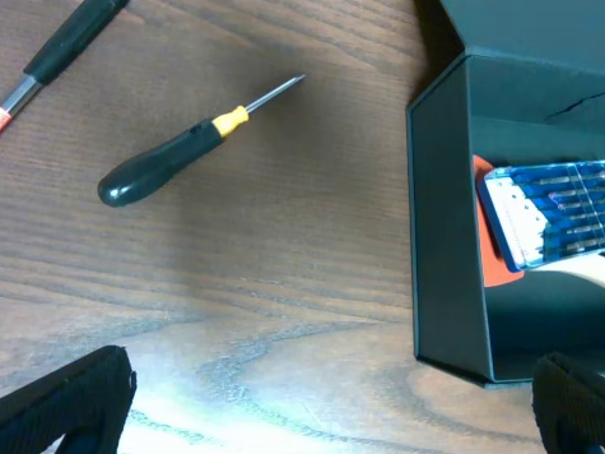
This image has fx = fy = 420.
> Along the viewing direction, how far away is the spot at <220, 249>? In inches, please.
10.5 inches
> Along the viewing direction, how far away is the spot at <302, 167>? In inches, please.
11.1 inches
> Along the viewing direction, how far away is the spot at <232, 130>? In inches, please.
10.7 inches
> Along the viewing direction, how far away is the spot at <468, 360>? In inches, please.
8.6 inches
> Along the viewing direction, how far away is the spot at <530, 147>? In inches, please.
12.4 inches
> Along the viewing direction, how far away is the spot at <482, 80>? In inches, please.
10.0 inches
